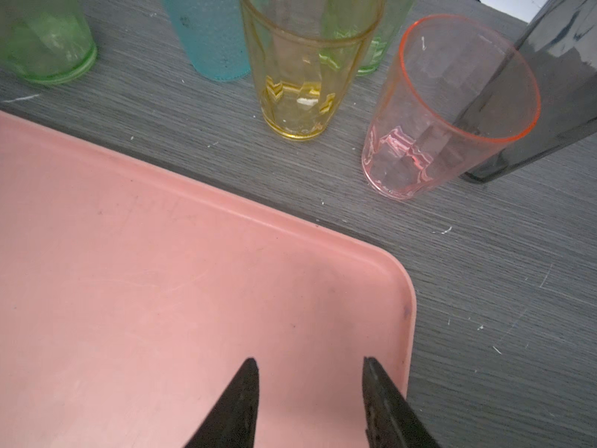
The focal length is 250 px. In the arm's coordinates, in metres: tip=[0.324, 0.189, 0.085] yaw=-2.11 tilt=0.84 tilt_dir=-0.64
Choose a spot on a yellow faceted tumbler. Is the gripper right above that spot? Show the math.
Yellow faceted tumbler: at (309, 41)
Going straight down, the gripper lands at: (298, 352)
Error right in the image ≈ -0.003 m
Error up in the image ≈ 0.141 m
Image right, in the arm's axes = (cos(yaw), sin(yaw)) = (cos(-2.11), sin(-2.11)) = (-0.513, -0.858)
Image up, in the arm's axes = (-sin(yaw), cos(yaw)) = (0.858, -0.513)
Move = error right × image right + error up × image up = -0.003 × (-0.513, -0.858) + 0.141 × (0.858, -0.513) = (0.123, -0.070) m
New position = tip + move = (0.324, 0.189) + (0.123, -0.070) = (0.447, 0.119) m
Length of the move = √(0.123² + (-0.070)²) = 0.142 m
Lined up (within 0.02 m)? 0.142 ≥ 0.02, so no
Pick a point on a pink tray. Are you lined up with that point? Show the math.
Pink tray: at (139, 279)
Going straight down, the gripper lands at: (298, 352)
Error right in the image ≈ -0.103 m
Error up in the image ≈ 0.041 m
Image right, in the arm's axes = (cos(yaw), sin(yaw)) = (cos(-2.11), sin(-2.11)) = (-0.513, -0.858)
Image up, in the arm's axes = (-sin(yaw), cos(yaw)) = (0.858, -0.513)
Move = error right × image right + error up × image up = -0.103 × (-0.513, -0.858) + 0.041 × (0.858, -0.513) = (0.088, 0.067) m
New position = tip + move = (0.324, 0.189) + (0.088, 0.067) = (0.412, 0.256) m
Length of the move = √(0.088² + 0.067²) = 0.111 m
Lined up (within 0.02 m)? 0.111 ≥ 0.02, so no
